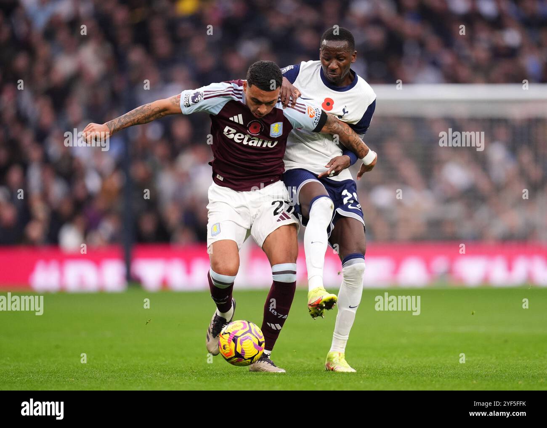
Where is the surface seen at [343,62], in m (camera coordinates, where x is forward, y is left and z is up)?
(6.78, -0.58, 1.25)

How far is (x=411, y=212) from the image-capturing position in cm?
1616

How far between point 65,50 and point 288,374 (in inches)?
549

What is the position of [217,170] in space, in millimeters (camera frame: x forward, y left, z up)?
(6887, 472, 364)

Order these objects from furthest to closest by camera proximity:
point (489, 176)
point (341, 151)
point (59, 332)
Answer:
point (489, 176), point (59, 332), point (341, 151)

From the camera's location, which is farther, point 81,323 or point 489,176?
point 489,176

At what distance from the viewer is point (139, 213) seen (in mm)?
16109

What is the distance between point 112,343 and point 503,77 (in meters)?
13.3

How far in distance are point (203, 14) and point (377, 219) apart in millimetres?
7386

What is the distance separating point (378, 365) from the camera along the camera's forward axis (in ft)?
22.5

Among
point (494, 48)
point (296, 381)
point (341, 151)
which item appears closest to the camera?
point (296, 381)

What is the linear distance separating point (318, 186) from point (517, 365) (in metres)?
2.21

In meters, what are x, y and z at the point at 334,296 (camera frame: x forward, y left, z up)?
(5.69, -0.43, -0.58)

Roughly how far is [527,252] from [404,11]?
750 cm

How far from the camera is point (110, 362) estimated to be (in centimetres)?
713

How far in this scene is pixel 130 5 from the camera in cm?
1981

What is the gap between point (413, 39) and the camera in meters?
19.8

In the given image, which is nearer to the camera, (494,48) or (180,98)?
(180,98)

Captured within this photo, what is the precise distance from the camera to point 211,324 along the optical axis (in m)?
7.14

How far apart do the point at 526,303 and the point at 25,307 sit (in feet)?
26.1

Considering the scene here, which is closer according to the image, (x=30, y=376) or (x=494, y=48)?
(x=30, y=376)

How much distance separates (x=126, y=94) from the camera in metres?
15.7

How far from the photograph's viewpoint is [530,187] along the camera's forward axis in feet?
53.5
